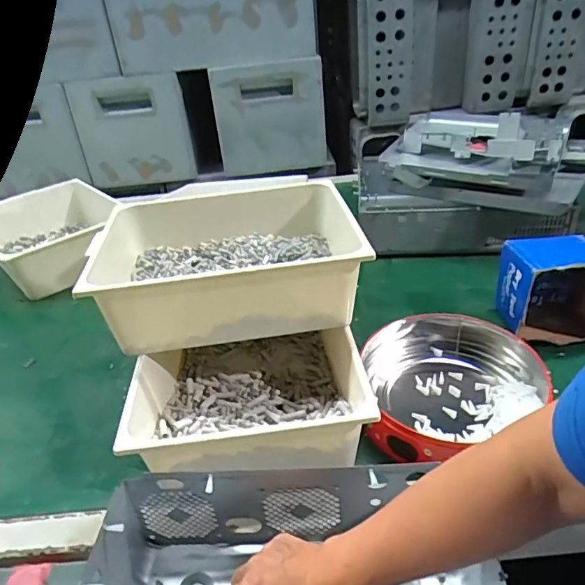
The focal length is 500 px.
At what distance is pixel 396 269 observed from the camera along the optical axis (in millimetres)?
967

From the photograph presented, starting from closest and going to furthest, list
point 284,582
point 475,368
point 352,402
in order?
point 284,582, point 352,402, point 475,368

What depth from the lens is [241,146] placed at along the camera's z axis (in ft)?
4.333

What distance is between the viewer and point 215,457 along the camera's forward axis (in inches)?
21.69

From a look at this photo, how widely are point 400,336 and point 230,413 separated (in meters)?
0.316

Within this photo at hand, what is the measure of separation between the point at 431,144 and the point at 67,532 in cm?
89.8

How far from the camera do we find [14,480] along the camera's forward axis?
2.047ft

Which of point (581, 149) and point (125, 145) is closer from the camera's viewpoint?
point (581, 149)

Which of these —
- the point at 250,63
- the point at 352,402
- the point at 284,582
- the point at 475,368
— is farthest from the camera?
the point at 250,63

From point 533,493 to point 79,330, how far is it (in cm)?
76.6

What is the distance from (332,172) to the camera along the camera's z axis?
1.343 m

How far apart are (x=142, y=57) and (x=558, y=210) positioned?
0.954 m

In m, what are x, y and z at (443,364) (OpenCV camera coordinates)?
(0.224, 0.106, 0.744)

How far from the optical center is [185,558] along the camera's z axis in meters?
0.512

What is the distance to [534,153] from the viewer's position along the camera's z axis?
90.6 cm

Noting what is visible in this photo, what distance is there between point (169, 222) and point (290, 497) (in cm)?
46.0

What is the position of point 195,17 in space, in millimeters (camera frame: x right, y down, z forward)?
(-212, -603, 1097)

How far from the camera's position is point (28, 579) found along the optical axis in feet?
1.652

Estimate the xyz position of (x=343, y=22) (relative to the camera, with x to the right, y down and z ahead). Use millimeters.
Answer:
(134, -706, 1310)

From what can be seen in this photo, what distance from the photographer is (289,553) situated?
0.428 metres

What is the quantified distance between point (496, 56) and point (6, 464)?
4.188 feet

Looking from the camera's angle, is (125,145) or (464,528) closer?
(464,528)

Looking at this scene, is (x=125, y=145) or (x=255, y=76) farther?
(x=125, y=145)
